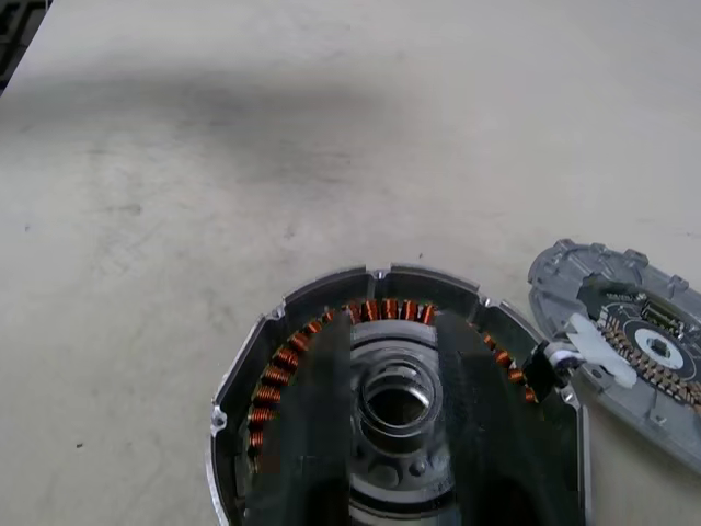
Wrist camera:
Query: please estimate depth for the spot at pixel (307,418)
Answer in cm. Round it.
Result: The depth is 7 centimetres.
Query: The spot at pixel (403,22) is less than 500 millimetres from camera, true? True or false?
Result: True
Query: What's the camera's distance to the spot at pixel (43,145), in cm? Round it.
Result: Roughly 23 centimetres.
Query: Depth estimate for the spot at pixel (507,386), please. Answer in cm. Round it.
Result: About 8 centimetres from the camera.
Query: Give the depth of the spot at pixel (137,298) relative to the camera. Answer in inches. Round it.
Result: Depth: 6 inches.
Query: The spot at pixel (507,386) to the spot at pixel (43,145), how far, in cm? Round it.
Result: About 26 centimetres.
